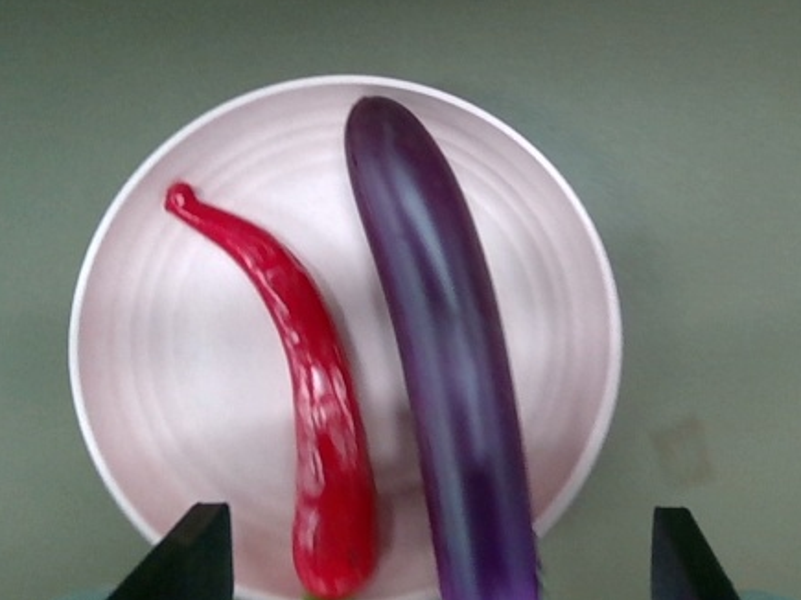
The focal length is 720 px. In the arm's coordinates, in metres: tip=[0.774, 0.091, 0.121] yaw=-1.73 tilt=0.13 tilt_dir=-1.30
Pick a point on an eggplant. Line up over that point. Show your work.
Eggplant: at (413, 207)
Going straight down, the gripper lands at: (433, 434)
Error right in the picture ≈ -0.005 m
Error up in the picture ≈ 0.075 m
Picture right, in the arm's axes = (cos(yaw), sin(yaw)) = (cos(-1.73), sin(-1.73)) = (-0.159, -0.987)
Picture up, in the arm's axes = (-sin(yaw), cos(yaw)) = (0.987, -0.159)
Move = error right × picture right + error up × picture up = -0.005 × (-0.159, -0.987) + 0.075 × (0.987, -0.159) = (0.075, -0.007) m
Target = tip + move = (0.774, 0.091) + (0.075, -0.007) = (0.849, 0.084) m
Distance to move = √(0.075² + (-0.007)²) = 0.075 m
Lined up before moving (within 0.02 m)? 0.075 ≥ 0.02, so no
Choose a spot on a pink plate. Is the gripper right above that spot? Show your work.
Pink plate: at (179, 370)
Going straight down, the gripper lands at: (433, 434)
Error right in the picture ≈ -0.096 m
Error up in the picture ≈ 0.015 m
Picture right, in the arm's axes = (cos(yaw), sin(yaw)) = (cos(-1.73), sin(-1.73)) = (-0.159, -0.987)
Picture up, in the arm's axes = (-sin(yaw), cos(yaw)) = (0.987, -0.159)
Move = error right × picture right + error up × picture up = -0.096 × (-0.159, -0.987) + 0.015 × (0.987, -0.159) = (0.030, 0.092) m
Target = tip + move = (0.774, 0.091) + (0.030, 0.092) = (0.804, 0.183) m
Distance to move = √(0.030² + 0.092²) = 0.097 m
Lined up (within 0.02 m)? 0.097 ≥ 0.02, so no
